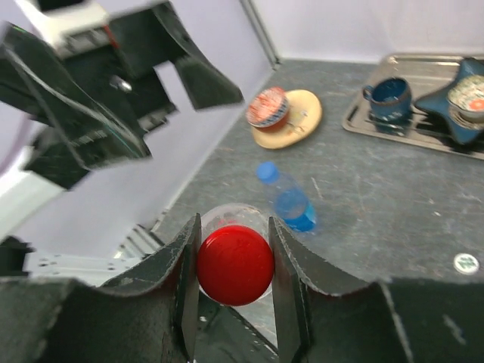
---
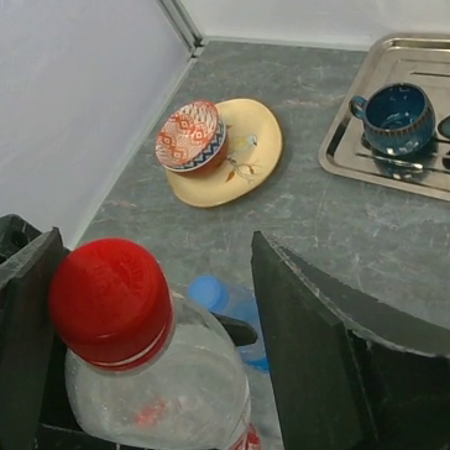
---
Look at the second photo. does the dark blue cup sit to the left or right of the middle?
right
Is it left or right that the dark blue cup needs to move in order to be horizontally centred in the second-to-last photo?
left
